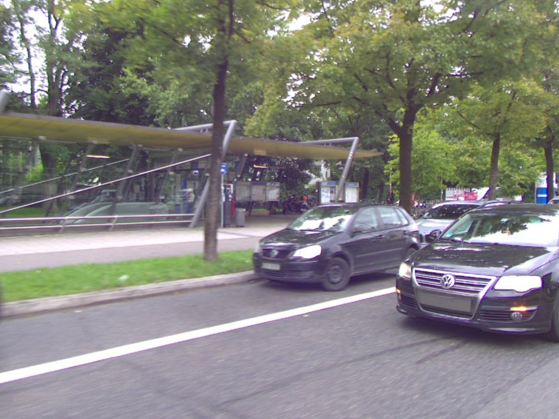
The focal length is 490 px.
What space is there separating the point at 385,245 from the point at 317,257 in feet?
6.09

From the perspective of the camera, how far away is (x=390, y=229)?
9.67m

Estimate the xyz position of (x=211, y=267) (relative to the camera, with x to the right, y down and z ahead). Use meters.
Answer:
(-1.32, 1.06, 9.32)

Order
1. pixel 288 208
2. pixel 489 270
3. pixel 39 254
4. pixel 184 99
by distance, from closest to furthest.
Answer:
pixel 489 270
pixel 39 254
pixel 184 99
pixel 288 208

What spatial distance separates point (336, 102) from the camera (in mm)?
14398

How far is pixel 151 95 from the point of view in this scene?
28502 mm

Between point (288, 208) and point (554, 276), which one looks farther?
point (288, 208)

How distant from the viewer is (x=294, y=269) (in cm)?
813

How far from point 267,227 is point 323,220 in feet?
30.4

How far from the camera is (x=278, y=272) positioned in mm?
8491

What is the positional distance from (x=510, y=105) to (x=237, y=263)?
14.8 m

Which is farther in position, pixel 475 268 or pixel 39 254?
pixel 39 254

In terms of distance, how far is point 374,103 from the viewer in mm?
15872

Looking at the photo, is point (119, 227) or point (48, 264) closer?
point (48, 264)

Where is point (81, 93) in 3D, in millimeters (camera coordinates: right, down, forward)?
(-16279, -9160, 38391)

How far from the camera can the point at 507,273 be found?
17.6ft

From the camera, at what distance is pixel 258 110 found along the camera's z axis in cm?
1417

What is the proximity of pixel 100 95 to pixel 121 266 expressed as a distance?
25373 millimetres

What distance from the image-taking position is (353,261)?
8691 mm

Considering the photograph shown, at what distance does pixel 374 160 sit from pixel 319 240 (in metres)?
35.8

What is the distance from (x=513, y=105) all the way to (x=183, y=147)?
13445mm

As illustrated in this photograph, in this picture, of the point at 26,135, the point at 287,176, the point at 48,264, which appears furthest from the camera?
the point at 287,176

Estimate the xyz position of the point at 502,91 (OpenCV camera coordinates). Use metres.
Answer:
(7.96, -4.07, 18.47)
